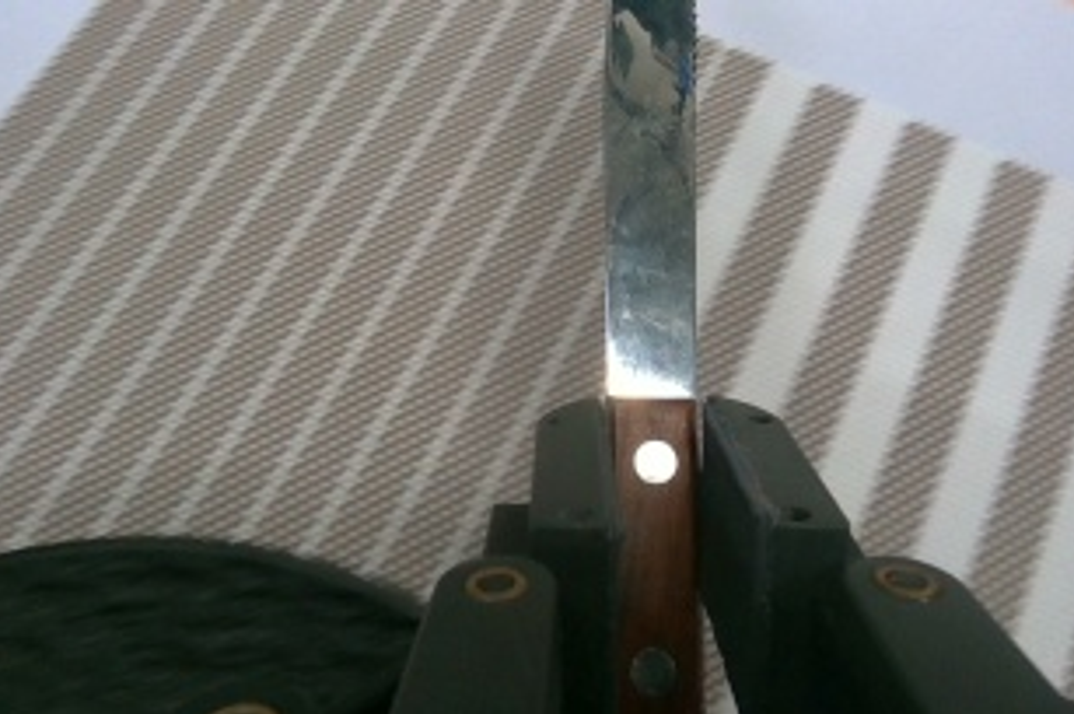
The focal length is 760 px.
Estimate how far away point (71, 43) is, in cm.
17.5
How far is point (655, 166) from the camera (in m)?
0.10
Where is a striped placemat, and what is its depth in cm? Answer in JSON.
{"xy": [281, 299], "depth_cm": 15.7}
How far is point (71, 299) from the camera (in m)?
0.16
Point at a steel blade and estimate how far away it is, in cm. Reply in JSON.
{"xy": [648, 211], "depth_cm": 9.7}
